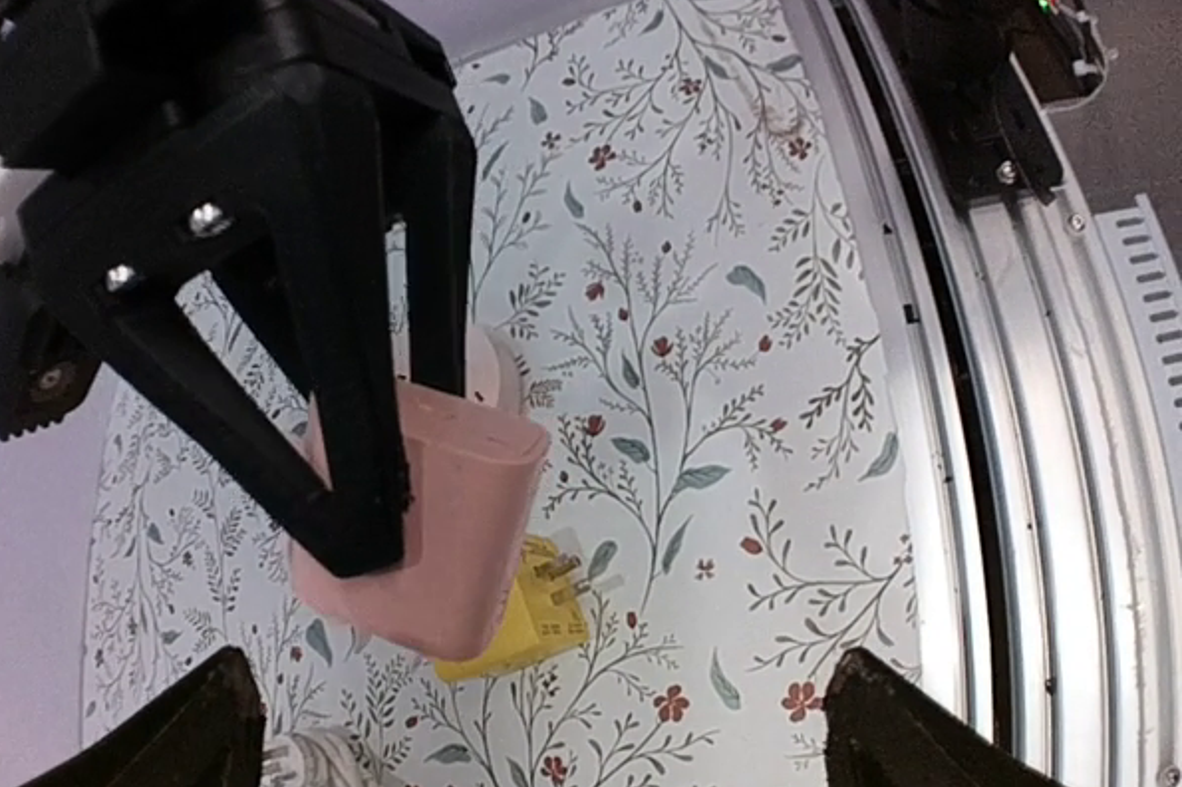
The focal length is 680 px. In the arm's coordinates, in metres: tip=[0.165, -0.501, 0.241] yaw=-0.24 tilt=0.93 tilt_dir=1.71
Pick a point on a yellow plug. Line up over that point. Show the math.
Yellow plug: at (533, 617)
Spot straight below the gripper: (765, 642)
Gap right in the image ≈ -0.094 m
Gap up in the image ≈ 0.016 m
Image right, in the arm's axes = (cos(yaw), sin(yaw)) = (cos(-0.24), sin(-0.24)) = (0.971, -0.238)
Image up, in the arm's axes = (-sin(yaw), cos(yaw)) = (0.238, 0.971)
Move = gap right × image right + gap up × image up = -0.094 × (0.971, -0.238) + 0.016 × (0.238, 0.971) = (-0.087, 0.038) m
New position = tip + move = (0.165, -0.501) + (-0.087, 0.038) = (0.078, -0.463) m
Distance to move = √((-0.087)² + 0.038²) = 0.095 m
Lined up already (within 0.02 m)? 0.095 ≥ 0.02, so no
